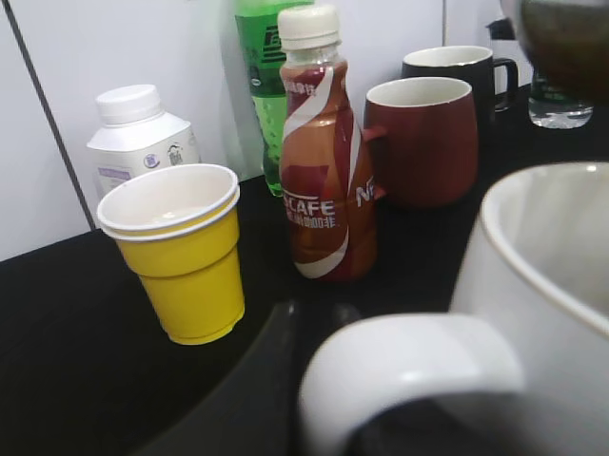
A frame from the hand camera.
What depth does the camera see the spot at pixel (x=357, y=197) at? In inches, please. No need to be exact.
It's roughly 10 in from the lens.

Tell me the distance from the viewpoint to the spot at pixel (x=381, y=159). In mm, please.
It's 347 mm away.

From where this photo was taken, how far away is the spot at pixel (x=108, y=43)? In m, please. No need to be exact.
0.35 m, roughly.

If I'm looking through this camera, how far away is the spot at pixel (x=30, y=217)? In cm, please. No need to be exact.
Maybe 36 cm.

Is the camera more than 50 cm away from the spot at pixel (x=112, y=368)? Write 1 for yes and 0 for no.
0

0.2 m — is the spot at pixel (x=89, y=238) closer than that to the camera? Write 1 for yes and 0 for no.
0

